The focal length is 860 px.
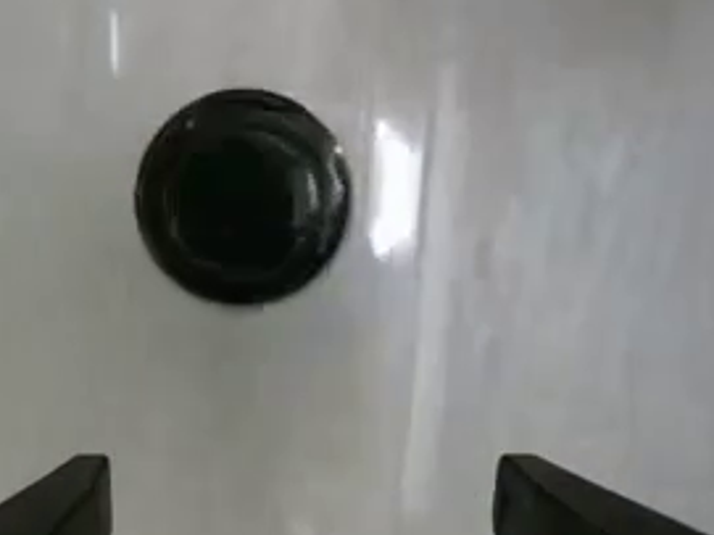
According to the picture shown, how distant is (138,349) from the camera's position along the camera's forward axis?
0.265 m

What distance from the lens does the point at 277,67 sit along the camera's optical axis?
0.268 meters

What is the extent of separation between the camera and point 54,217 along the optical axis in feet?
0.852

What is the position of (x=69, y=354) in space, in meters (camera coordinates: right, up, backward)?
(-0.092, -0.027, -0.261)

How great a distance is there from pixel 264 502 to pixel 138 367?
0.199ft

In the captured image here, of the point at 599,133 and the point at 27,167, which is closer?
the point at 27,167

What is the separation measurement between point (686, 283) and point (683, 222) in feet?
0.064

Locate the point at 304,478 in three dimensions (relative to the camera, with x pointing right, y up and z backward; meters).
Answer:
(-0.018, -0.069, -0.275)

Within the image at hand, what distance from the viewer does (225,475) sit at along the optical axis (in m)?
0.271

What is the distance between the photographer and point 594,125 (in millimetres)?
286

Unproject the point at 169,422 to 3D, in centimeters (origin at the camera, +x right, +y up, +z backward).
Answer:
(-6.1, -5.0, -26.7)

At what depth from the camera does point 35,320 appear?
25.9 centimetres

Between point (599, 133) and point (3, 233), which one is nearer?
point (3, 233)

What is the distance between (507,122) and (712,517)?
0.149m

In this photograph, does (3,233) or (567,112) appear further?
(567,112)

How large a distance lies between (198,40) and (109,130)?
3.9cm

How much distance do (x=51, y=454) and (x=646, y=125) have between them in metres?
0.217

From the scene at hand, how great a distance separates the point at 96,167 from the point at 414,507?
151mm

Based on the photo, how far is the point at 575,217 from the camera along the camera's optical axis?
287 mm

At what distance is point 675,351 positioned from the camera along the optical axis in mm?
293

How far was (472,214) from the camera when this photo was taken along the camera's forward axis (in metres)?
0.281
